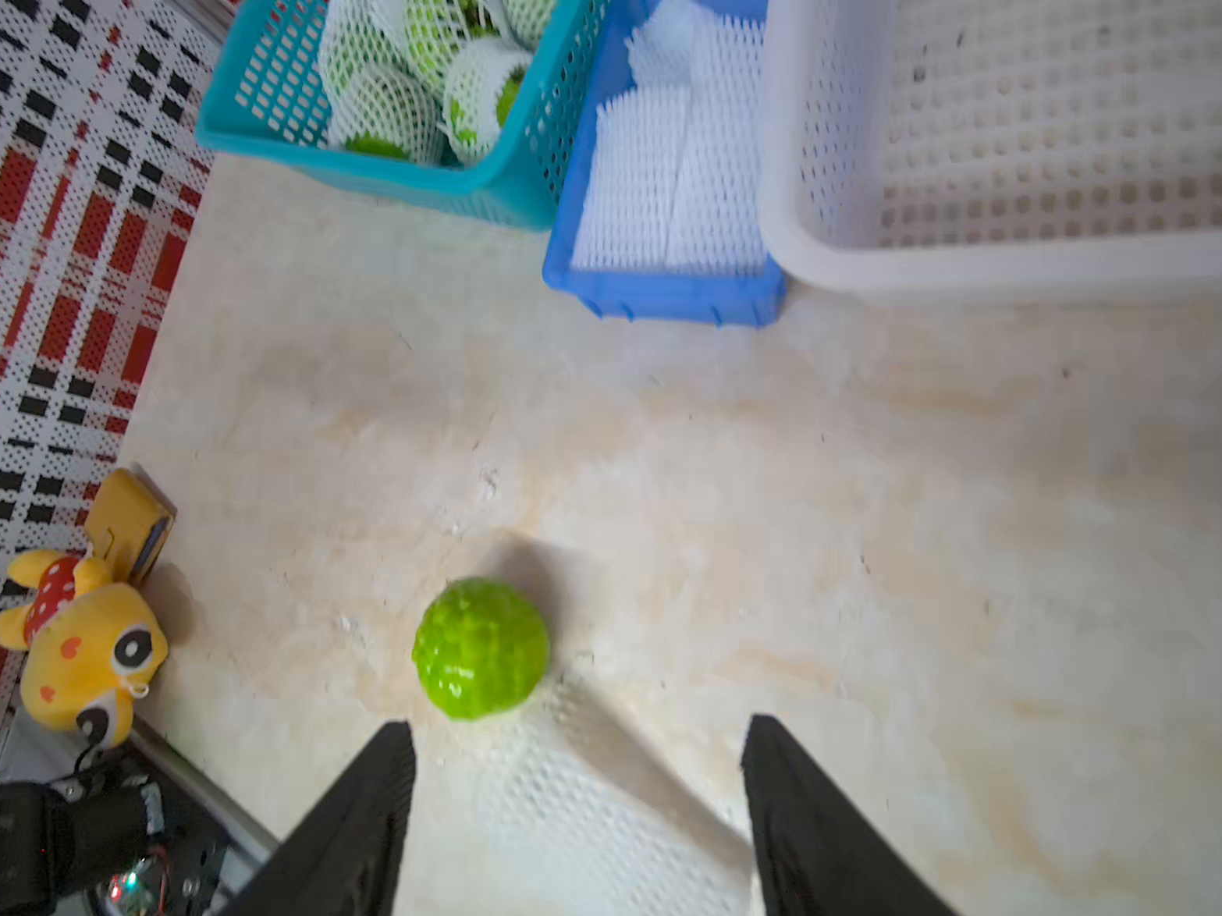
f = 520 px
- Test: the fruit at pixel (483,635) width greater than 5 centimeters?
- yes
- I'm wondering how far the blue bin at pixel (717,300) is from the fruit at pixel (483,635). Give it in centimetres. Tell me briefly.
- ~20.3 centimeters
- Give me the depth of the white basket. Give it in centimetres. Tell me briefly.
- Around 26.3 centimeters.
